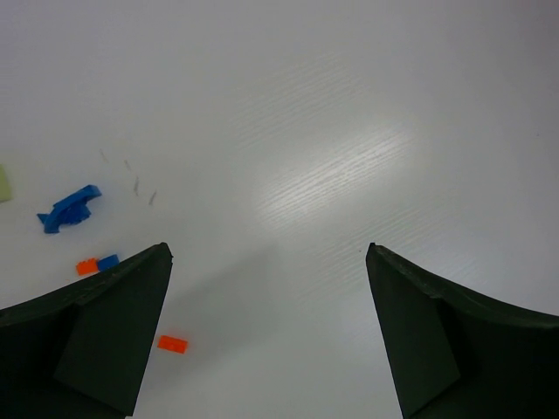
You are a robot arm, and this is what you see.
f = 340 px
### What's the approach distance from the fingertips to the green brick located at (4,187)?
about 11.6 centimeters

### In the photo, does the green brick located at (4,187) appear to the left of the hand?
yes

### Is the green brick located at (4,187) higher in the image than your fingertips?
yes

